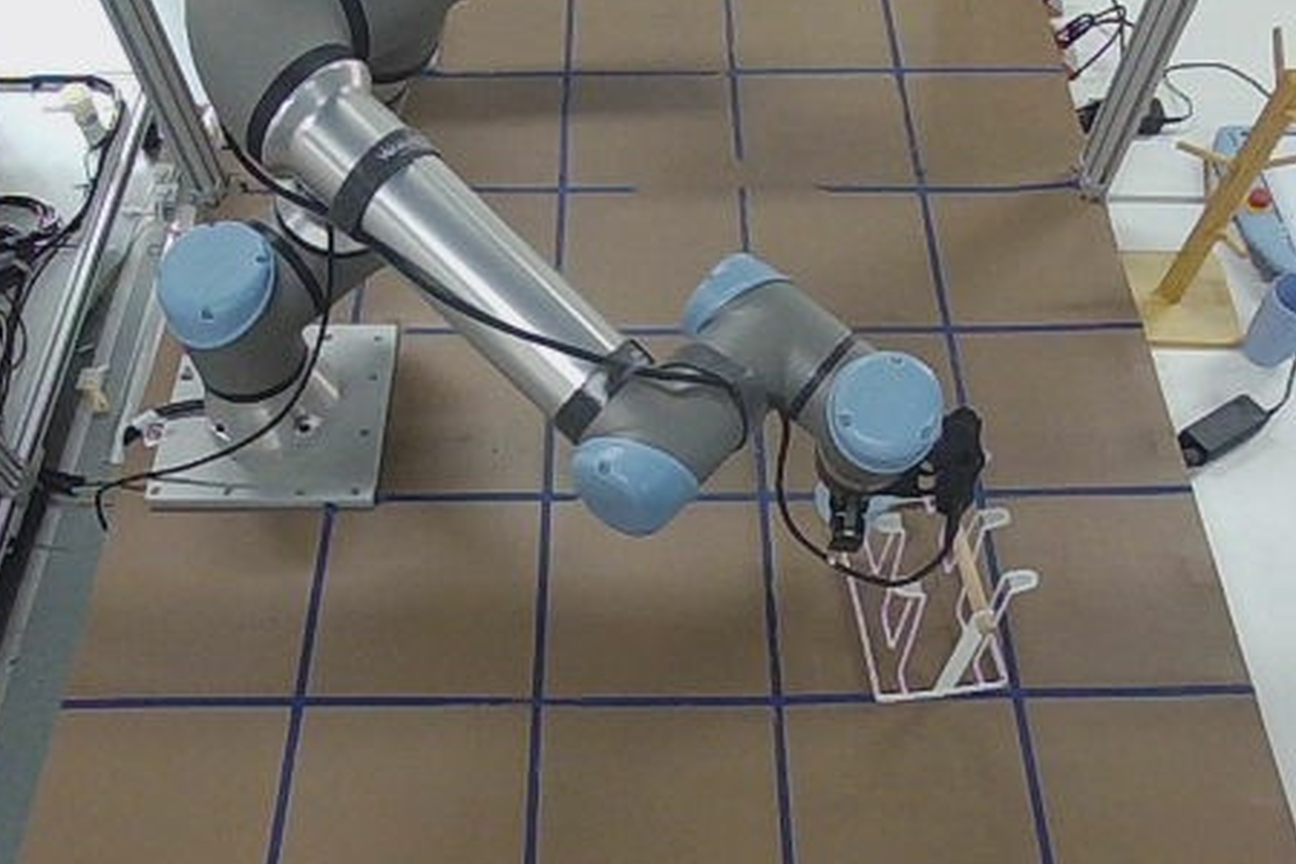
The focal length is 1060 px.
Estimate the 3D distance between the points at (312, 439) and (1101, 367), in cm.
92.3
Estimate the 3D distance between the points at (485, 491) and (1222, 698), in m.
0.794
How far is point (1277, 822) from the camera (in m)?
0.996
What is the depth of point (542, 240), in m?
1.371
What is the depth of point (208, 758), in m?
1.035
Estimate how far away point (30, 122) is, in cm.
244.1
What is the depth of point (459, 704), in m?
1.061
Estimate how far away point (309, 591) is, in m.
1.125
